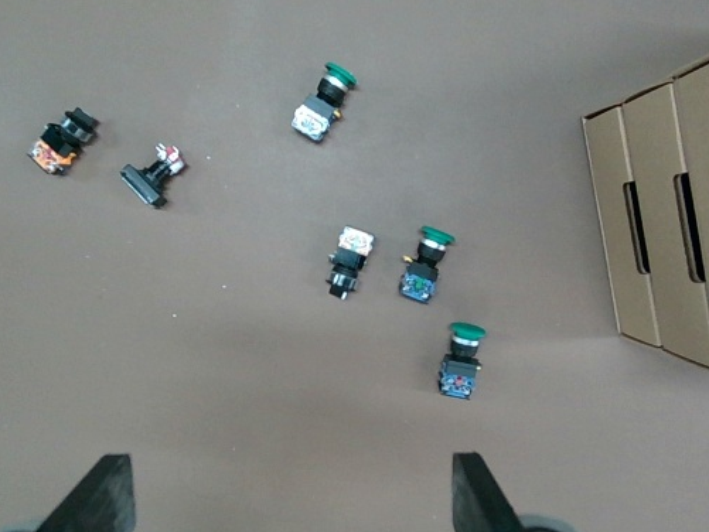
Prompt: How far the fingers are from the cardboard box @ (663, 180)? Answer in cm.
Response: around 43.3 centimeters

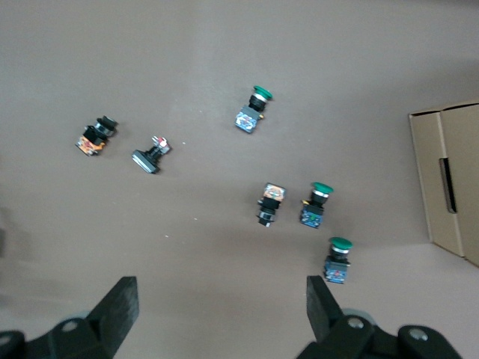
Prompt: How far the fingers are from the cardboard box @ (446, 130)? Answer in cm.
Response: around 42.1 centimeters

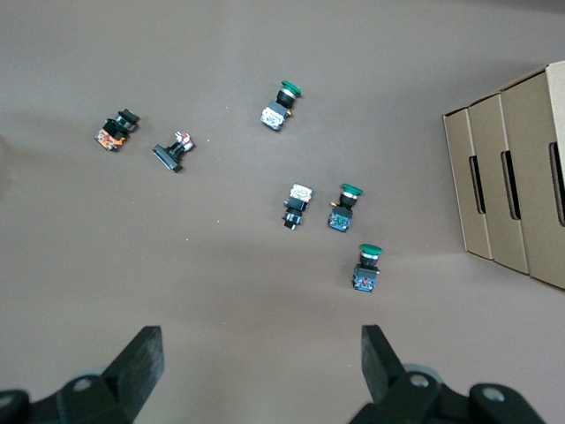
Prompt: How far the fingers are from the cardboard box @ (493, 152)? Answer in cm.
Response: around 43.1 centimeters

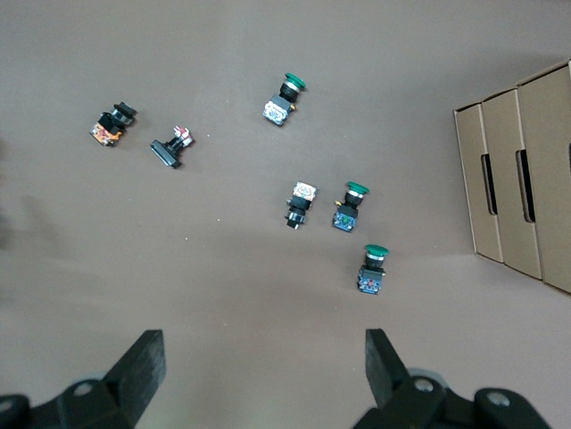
Prompt: How far the fingers are from the cardboard box @ (500, 109)? Answer in cm.
Response: around 43.0 centimeters

